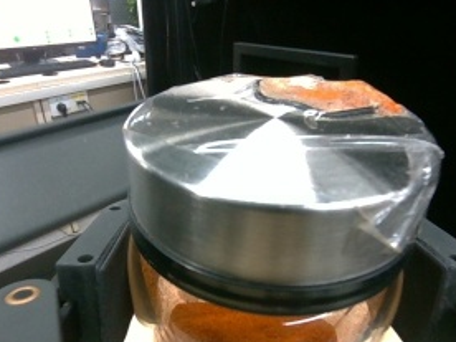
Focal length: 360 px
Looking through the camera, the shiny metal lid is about 6 cm away.
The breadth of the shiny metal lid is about 5 cm.
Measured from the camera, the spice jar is 6 cm away.
